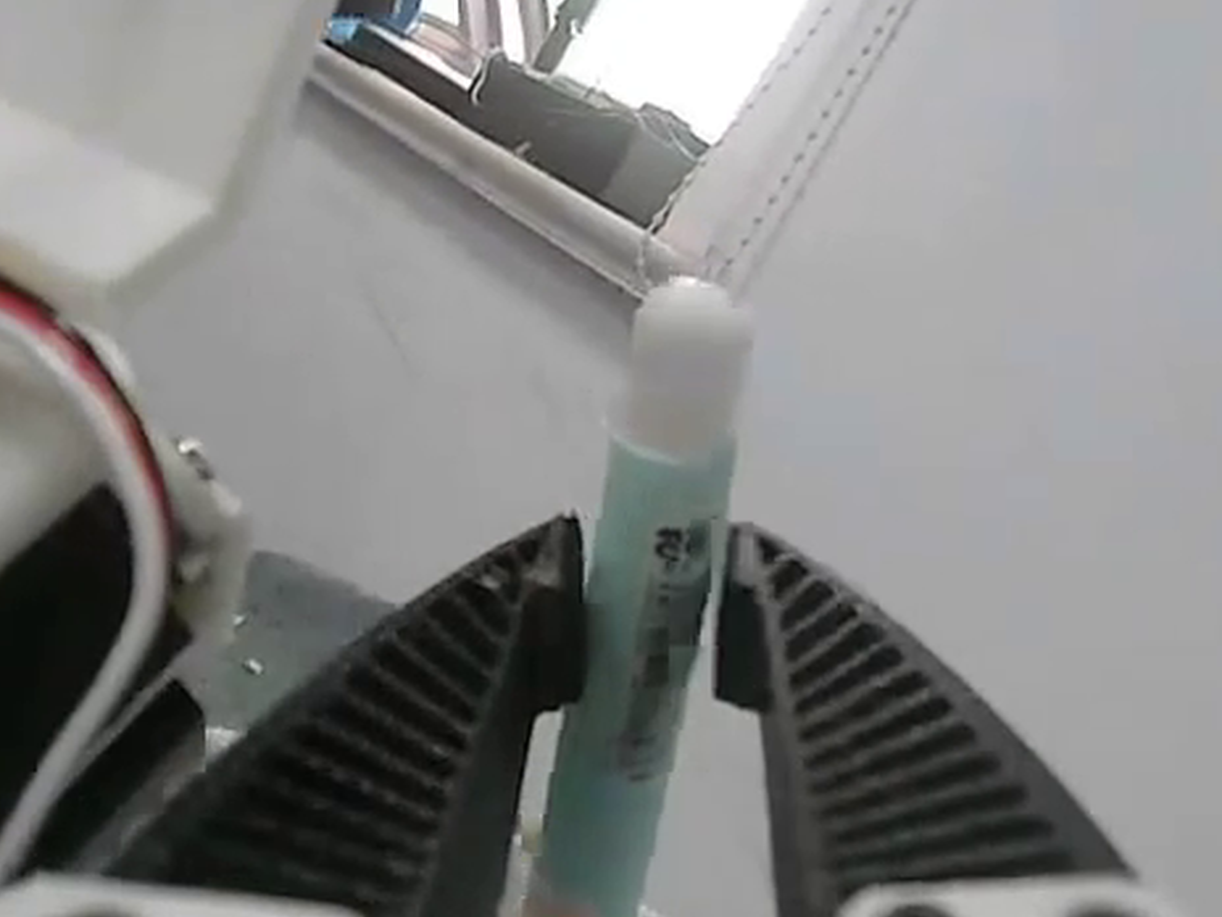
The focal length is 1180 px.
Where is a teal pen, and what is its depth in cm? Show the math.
Pixel: (659, 533)
Endpoints: (587, 605), (699, 625)
Size in pixels = √((699 − 587)² + (625 − 605)²) = 114 px
Actual size ≈ 1.2 cm
Depth = focal length × actual size ÷ size in pixels = 1180 × 1.2 ÷ 114 = 12.4 cm
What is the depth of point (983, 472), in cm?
46.9
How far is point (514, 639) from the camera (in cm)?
10.7
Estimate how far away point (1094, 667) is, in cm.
42.4
